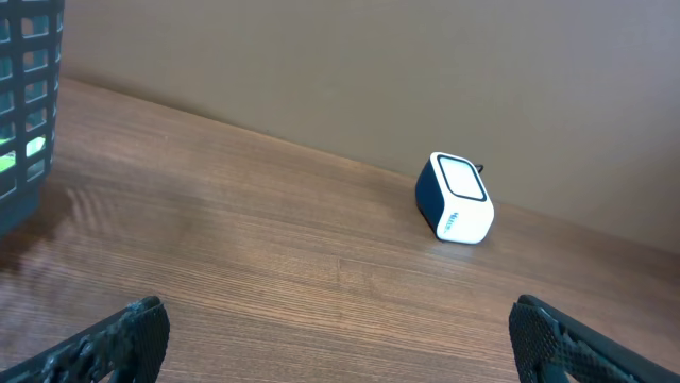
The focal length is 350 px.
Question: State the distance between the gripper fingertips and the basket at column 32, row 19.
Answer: Roughly 287 mm.

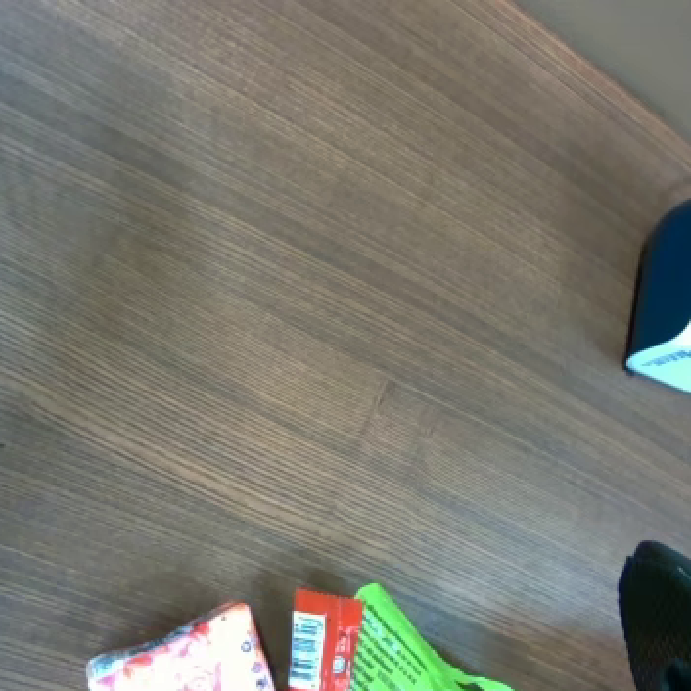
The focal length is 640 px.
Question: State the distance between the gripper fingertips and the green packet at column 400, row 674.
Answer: Roughly 257 mm.

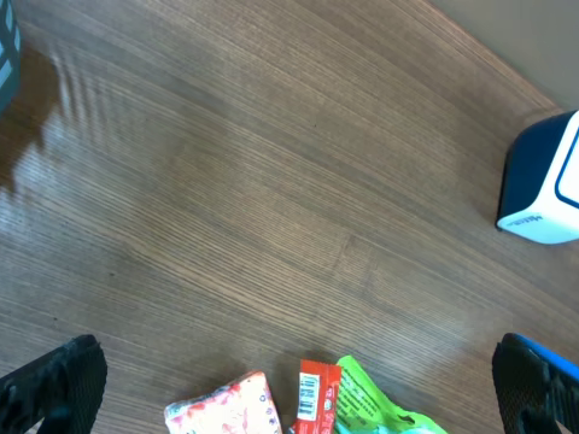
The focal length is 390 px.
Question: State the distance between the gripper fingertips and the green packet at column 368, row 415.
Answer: Roughly 266 mm.

